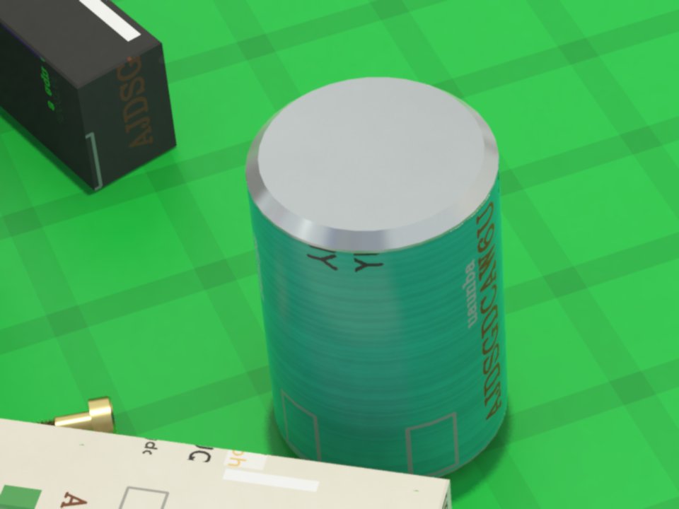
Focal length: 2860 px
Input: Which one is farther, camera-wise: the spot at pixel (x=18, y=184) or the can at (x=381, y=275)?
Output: the spot at pixel (x=18, y=184)
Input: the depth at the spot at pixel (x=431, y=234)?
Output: around 81.1cm
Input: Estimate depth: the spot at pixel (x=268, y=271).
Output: around 84.0cm
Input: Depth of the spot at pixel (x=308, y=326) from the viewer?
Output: around 84.0cm
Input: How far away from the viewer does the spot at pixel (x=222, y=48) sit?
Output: around 104.0cm
